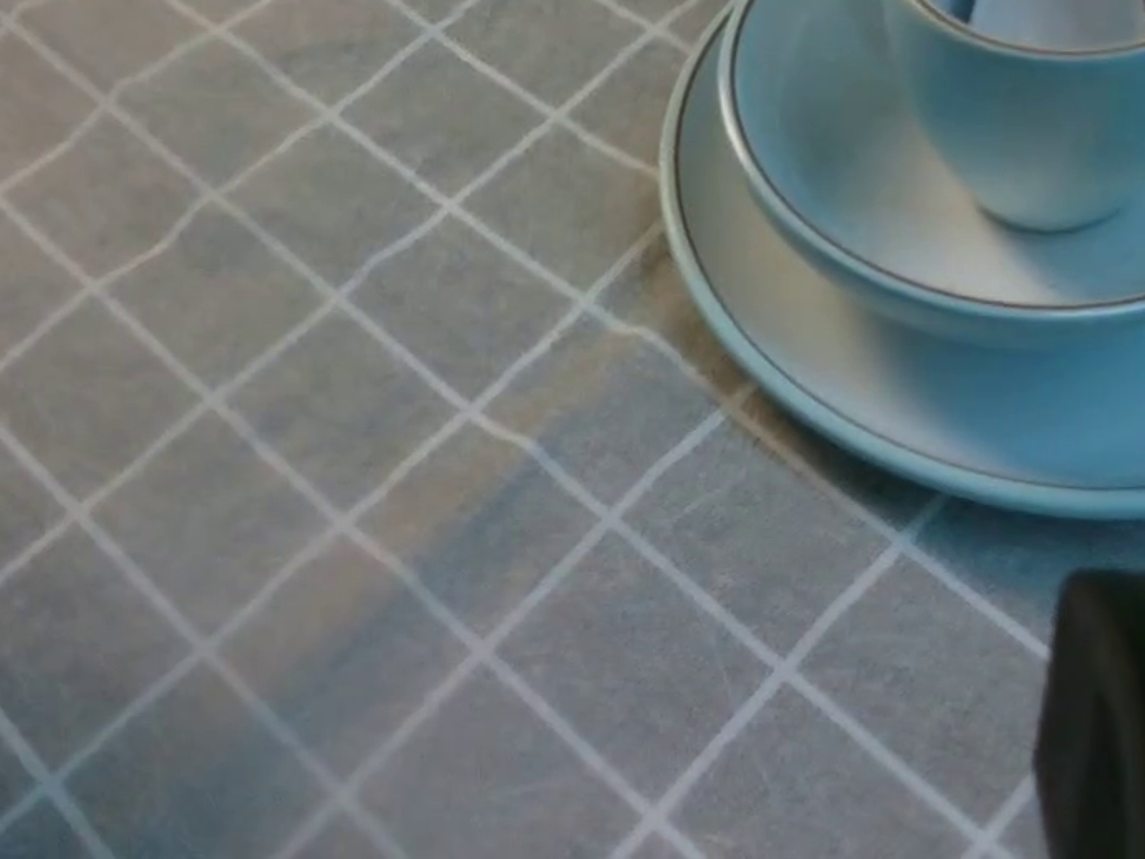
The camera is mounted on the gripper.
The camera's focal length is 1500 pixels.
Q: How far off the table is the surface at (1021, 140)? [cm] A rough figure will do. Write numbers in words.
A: Six centimetres.
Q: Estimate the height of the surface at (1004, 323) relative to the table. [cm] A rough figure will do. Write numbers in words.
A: Five centimetres.
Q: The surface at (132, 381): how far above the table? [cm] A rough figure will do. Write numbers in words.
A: Zero centimetres.
